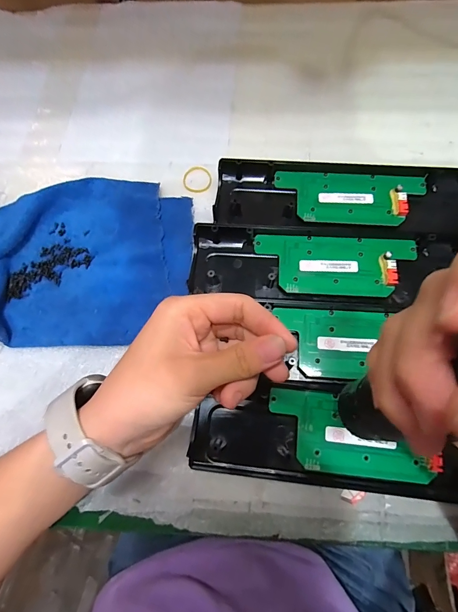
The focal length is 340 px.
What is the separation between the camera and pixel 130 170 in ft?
1.123

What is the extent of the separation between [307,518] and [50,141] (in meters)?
0.431

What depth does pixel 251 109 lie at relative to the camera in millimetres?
367

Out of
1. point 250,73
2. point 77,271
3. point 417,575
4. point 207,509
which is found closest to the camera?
point 207,509

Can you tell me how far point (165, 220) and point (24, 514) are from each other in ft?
0.779

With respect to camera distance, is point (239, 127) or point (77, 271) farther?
point (239, 127)

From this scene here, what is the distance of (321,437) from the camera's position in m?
0.240

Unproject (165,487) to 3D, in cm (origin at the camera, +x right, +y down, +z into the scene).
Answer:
(-4.7, 13.2, 24.6)

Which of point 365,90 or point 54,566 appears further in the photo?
point 54,566

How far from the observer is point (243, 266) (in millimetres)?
300

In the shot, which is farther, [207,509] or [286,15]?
[286,15]

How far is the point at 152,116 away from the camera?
0.351m

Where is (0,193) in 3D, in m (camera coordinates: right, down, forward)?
(-0.231, -0.113, 0.338)

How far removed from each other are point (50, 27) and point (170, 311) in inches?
18.64

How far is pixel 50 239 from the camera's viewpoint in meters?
0.314

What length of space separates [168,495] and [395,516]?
0.530ft

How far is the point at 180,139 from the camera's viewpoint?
347mm

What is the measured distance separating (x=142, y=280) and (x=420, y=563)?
1.068 m

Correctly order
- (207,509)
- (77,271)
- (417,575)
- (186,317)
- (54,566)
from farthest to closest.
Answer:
(417,575)
(54,566)
(77,271)
(207,509)
(186,317)

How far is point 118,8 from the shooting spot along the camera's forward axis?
44.2cm

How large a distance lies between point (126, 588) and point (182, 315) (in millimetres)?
329

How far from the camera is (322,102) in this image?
1.207 ft

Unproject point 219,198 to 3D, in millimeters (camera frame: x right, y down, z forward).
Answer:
(-9, -103, 320)
